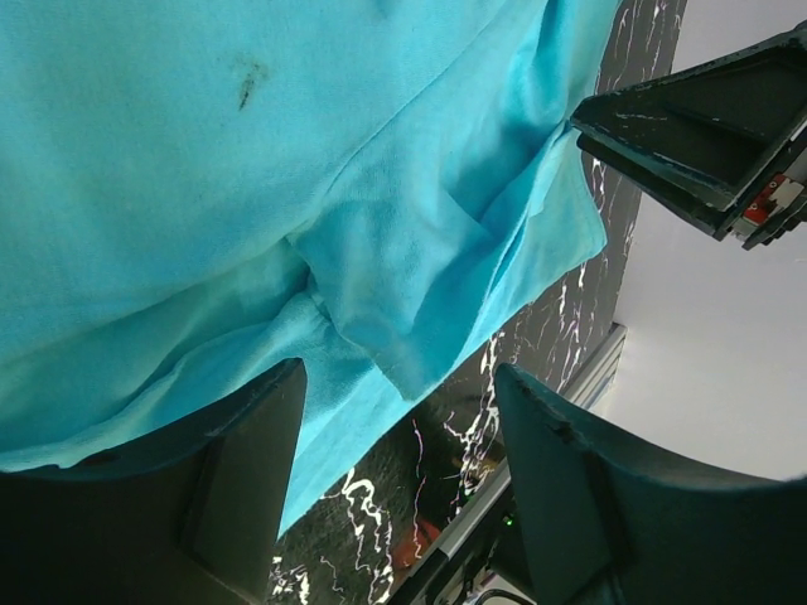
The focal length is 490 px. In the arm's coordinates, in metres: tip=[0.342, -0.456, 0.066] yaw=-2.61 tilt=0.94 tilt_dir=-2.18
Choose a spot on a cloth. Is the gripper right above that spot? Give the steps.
Cloth: pixel (247, 185)
Where the gripper would land: (359, 350)
Gap right in the picture: about -0.022 m
Gap up in the picture: about 0.056 m
Picture right, in the arm's axes = (cos(yaw), sin(yaw)) = (cos(-2.61), sin(-2.61)) = (-0.862, -0.507)
Picture up, in the arm's axes = (-sin(yaw), cos(yaw)) = (0.507, -0.862)
Move = gap right * picture right + gap up * picture up = -0.022 * (-0.862, -0.507) + 0.056 * (0.507, -0.862) = (0.047, -0.037) m
New position = tip + move = (0.342, -0.456) + (0.047, -0.037) = (0.389, -0.493) m
Distance to move = sqrt(0.047^2 + (-0.037)^2) = 0.060 m
Lined up (within 0.02 m)? 0.060 >= 0.02, so no
